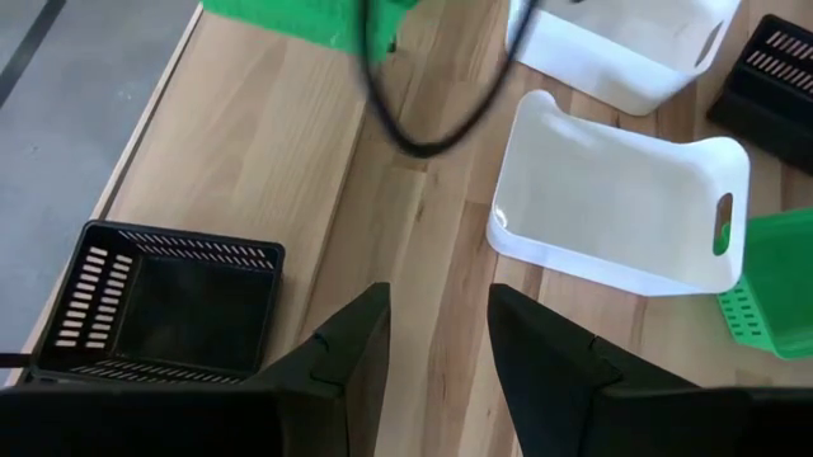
Question: Would cropping away the right half of this picture keep the part of the black basket located at column 168, row 297 in view?
Answer: yes

Question: Is it false that the white basket located at column 625, row 50 sits left of the photo's centre?
Answer: yes

Question: Which side of the image centre has room free of the black basket located at column 168, row 297, right or left?
Answer: right

